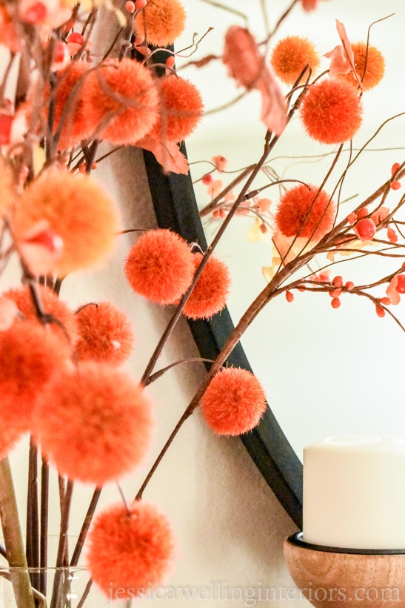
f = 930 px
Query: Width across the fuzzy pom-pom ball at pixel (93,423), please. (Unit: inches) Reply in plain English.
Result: Approximately 1.6 inches.
